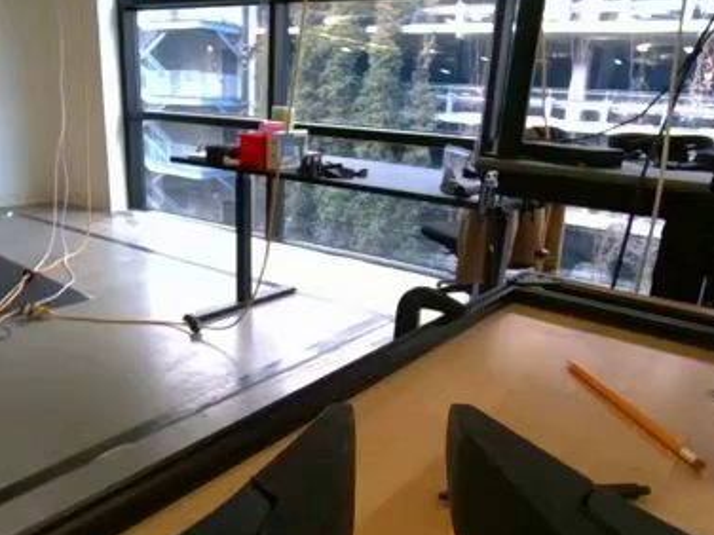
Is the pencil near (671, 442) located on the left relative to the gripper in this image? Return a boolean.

False

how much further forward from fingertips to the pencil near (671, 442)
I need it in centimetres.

32.0 cm

